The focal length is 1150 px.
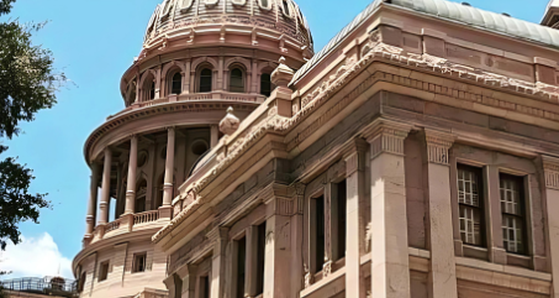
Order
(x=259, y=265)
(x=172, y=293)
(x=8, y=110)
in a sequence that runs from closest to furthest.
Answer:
(x=8, y=110) < (x=259, y=265) < (x=172, y=293)

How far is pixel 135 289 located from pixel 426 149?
4632cm

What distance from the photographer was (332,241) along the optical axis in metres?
32.0

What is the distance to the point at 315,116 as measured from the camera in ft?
110

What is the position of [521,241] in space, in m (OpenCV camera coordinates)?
(6.49, 2.49, 31.32)

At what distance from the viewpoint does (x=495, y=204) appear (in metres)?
31.0

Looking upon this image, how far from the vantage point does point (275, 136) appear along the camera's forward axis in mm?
34993

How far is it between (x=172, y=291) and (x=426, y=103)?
1534 centimetres

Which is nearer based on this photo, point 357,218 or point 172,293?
point 357,218

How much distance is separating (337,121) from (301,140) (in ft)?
6.95

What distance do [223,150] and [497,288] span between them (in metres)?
13.5

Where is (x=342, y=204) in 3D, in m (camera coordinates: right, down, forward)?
(1.76, 1.56, 32.44)

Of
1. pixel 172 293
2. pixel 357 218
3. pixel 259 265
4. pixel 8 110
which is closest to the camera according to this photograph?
pixel 8 110

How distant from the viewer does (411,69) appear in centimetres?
3071

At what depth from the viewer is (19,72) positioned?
24.4m

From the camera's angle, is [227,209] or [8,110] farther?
[227,209]

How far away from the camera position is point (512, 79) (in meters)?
32.3

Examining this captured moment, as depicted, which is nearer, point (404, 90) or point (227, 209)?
point (404, 90)

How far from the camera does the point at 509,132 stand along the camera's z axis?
32.0m

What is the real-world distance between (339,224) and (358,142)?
2.56 m

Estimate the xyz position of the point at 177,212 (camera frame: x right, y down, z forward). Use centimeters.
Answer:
(-392, 241, 4403)

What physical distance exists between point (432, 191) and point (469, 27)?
6028 mm

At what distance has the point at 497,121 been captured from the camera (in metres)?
32.0
